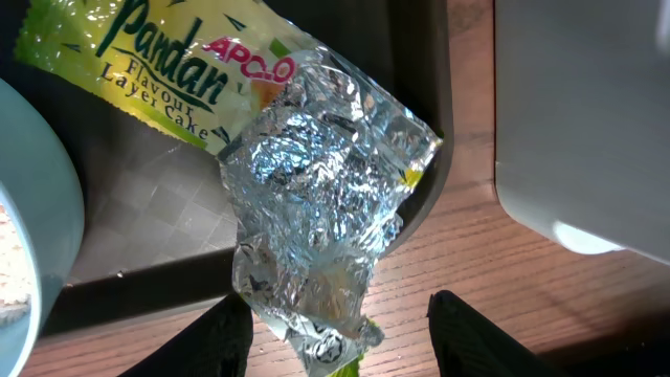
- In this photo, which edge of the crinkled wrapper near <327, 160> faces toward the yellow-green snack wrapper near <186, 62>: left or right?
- left
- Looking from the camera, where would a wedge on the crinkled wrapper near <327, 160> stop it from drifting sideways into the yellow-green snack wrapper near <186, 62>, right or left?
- left
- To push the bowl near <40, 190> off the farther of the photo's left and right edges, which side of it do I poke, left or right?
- left
